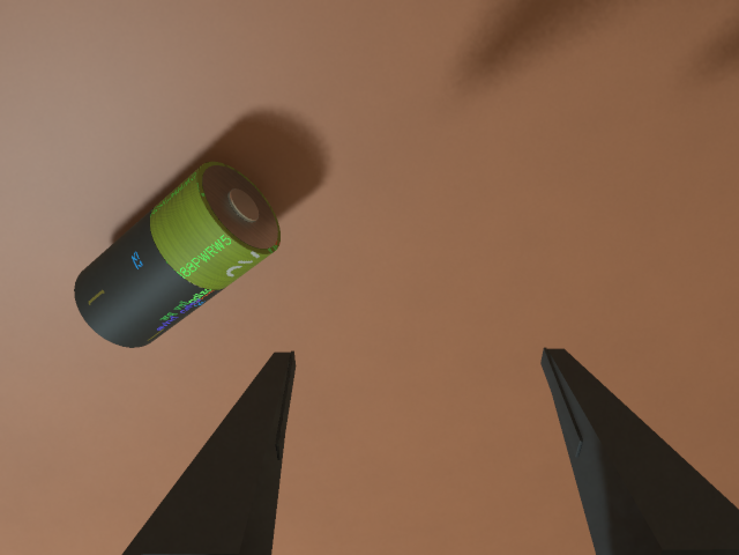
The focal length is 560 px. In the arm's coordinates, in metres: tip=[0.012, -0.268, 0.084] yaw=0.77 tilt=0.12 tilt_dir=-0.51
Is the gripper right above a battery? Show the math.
Battery: at (178, 257)
Going straight down, the gripper lands at: (395, 188)
Gap right in the image: about -0.064 m
Gap up in the image: about 0.000 m
Image right, in the arm's axes = (cos(yaw), sin(yaw)) = (cos(0.77), sin(0.77)) = (0.718, 0.696)
Image up, in the arm's axes = (-sin(yaw), cos(yaw)) = (-0.696, 0.718)
Move = gap right * image right + gap up * image up = -0.064 * (0.718, 0.696) + 0.000 * (-0.696, 0.718) = (-0.046, -0.045) m
New position = tip + move = (0.012, -0.268) + (-0.046, -0.045) = (-0.034, -0.313) m
Distance to move = sqrt((-0.046)^2 + (-0.045)^2) = 0.064 m
Lined up (within 0.02 m)? 0.064 >= 0.02, so no
